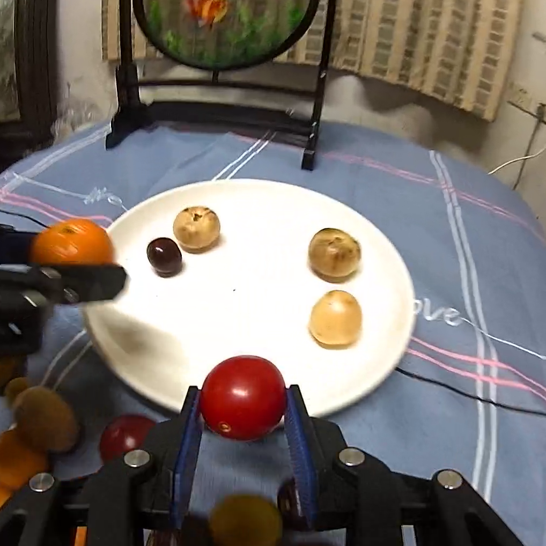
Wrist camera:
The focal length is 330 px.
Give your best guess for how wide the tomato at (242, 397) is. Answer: The width across the tomato at (242, 397) works out to 30 millimetres.
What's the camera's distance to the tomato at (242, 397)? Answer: Looking through the camera, the tomato at (242, 397) is about 106 millimetres away.
